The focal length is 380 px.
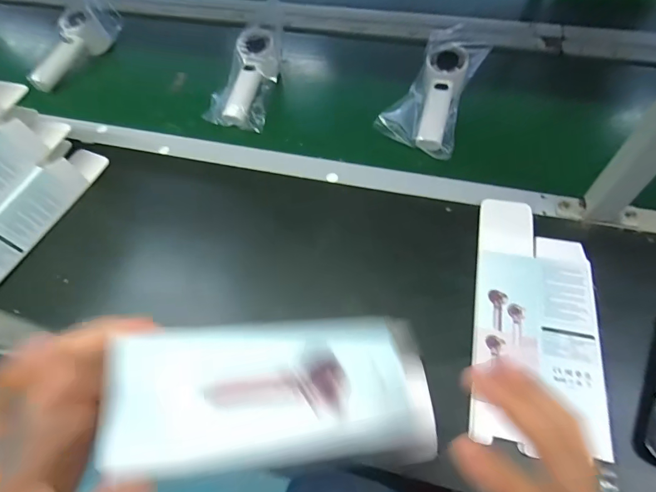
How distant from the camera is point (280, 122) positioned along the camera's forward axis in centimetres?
66.6

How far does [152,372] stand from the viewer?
0.175 meters

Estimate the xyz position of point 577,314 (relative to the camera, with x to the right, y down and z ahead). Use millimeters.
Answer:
(255, 70, 385)

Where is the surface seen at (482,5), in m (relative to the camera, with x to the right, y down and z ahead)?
(0.376, -0.584, 0.917)

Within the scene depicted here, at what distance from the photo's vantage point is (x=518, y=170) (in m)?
1.034

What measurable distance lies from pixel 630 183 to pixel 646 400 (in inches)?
8.41

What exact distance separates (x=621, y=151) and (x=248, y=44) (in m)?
0.519

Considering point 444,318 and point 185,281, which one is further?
point 185,281

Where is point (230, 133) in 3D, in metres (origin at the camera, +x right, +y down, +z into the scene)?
(-0.150, -0.171, 0.576)

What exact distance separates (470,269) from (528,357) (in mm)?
105

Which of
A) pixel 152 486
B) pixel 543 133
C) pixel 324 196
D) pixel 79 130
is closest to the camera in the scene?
pixel 152 486

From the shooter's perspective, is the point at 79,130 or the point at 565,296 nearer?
the point at 565,296

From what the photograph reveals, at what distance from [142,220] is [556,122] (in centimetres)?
98.7

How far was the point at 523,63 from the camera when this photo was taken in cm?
106.8

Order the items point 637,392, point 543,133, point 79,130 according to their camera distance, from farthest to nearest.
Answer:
point 543,133
point 79,130
point 637,392

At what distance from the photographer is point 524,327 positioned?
383 mm

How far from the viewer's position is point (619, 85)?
77.9 cm

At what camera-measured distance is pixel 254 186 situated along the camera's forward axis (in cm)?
81.8

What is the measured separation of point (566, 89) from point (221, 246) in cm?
92.2

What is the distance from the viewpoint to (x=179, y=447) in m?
0.170

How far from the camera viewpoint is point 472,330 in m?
0.388

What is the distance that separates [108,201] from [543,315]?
737 mm
